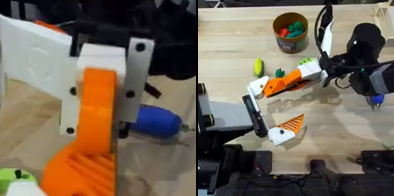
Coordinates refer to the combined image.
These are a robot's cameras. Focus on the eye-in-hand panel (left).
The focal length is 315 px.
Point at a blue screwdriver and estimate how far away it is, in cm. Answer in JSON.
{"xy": [158, 121], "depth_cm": 50.0}
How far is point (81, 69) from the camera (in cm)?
19.8
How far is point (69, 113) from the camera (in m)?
0.276
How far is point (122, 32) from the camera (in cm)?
24.2
